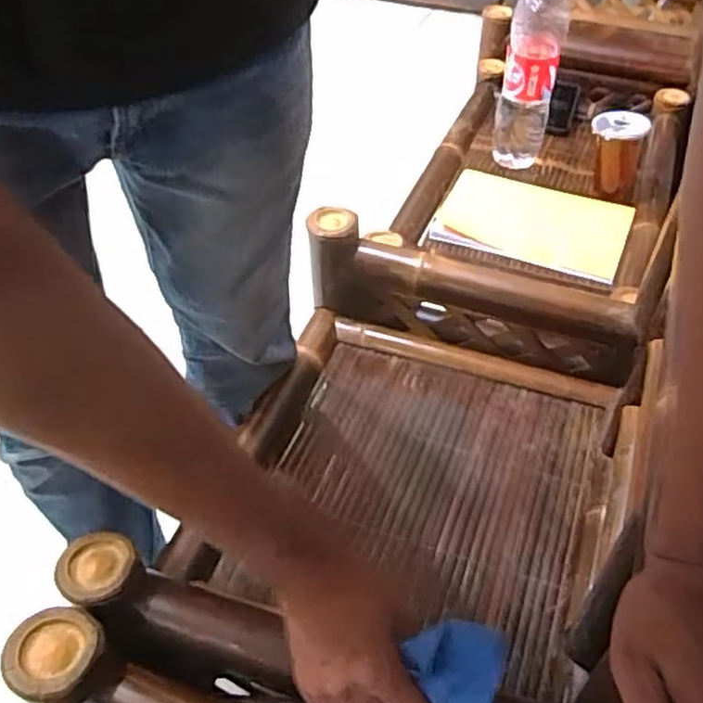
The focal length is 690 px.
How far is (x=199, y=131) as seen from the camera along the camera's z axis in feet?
1.877

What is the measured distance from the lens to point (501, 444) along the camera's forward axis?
86.5cm

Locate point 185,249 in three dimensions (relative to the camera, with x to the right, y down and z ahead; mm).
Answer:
(-158, -95, 686)

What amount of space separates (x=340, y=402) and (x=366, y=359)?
0.081 meters

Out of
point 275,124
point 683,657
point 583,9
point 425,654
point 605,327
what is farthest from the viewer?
point 583,9

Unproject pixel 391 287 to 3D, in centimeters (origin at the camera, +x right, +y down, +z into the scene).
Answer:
(6.0, -8.8, 101.1)

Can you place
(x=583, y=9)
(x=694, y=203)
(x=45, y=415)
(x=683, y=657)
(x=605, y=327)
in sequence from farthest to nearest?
1. (x=583, y=9)
2. (x=605, y=327)
3. (x=45, y=415)
4. (x=683, y=657)
5. (x=694, y=203)

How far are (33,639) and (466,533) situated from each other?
0.448m

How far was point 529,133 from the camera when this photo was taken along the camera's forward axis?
4.123 feet

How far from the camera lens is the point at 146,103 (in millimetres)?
532

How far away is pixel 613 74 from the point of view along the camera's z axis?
1487 mm

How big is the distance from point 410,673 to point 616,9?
74.19 inches

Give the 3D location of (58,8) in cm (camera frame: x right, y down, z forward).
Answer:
(-17.7, -20.6, 45.4)

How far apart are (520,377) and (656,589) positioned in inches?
25.17

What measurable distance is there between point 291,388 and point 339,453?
10.8 cm

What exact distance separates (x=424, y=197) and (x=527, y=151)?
22.3cm

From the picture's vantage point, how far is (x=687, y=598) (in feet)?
1.026

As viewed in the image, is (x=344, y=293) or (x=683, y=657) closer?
(x=683, y=657)

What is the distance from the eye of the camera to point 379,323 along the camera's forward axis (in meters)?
1.056

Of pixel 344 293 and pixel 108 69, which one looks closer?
pixel 108 69

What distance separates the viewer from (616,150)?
114.1cm

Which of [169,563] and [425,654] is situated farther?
[169,563]

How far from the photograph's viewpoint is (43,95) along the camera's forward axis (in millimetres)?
488
